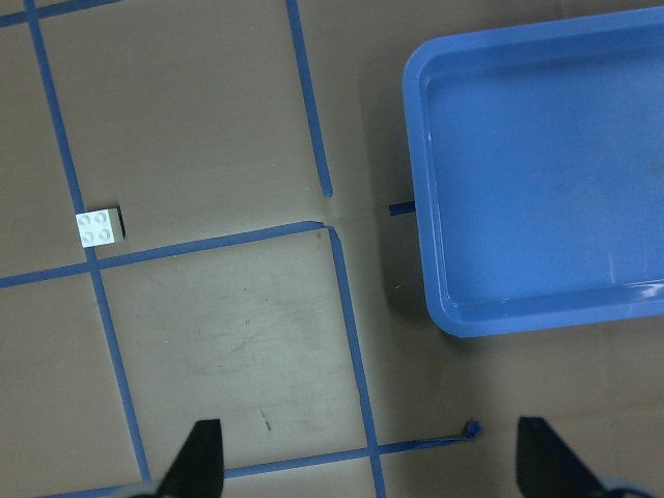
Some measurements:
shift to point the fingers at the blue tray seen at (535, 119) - 17.4 centimetres right and 14.8 centimetres up
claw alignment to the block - 24.3 centimetres left and 4.7 centimetres up
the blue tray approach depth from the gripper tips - 30.1 centimetres
